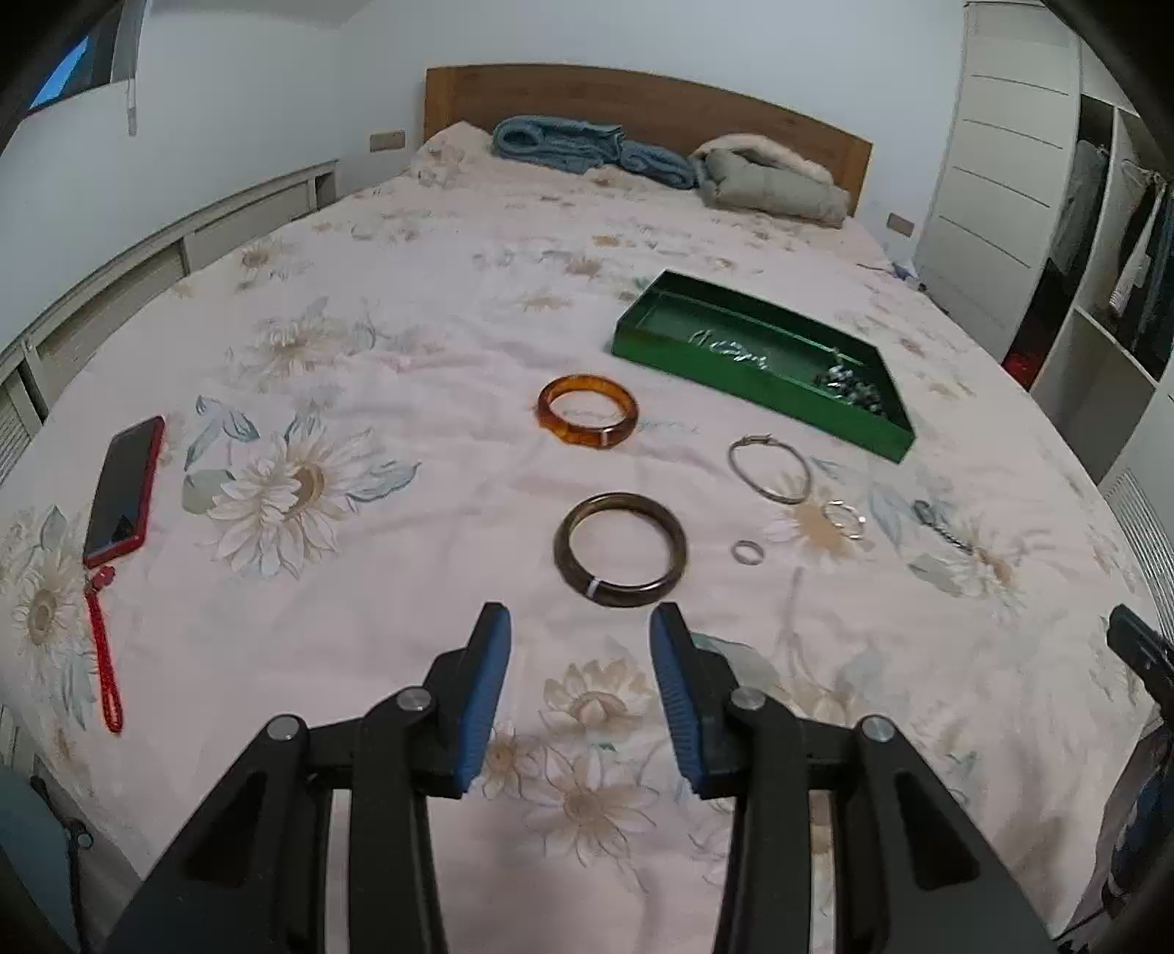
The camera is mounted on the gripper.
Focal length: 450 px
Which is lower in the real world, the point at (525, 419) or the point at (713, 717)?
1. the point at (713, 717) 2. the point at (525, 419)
2

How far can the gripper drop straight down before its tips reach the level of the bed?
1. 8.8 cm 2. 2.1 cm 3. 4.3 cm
1

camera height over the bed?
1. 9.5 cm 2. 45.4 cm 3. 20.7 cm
3

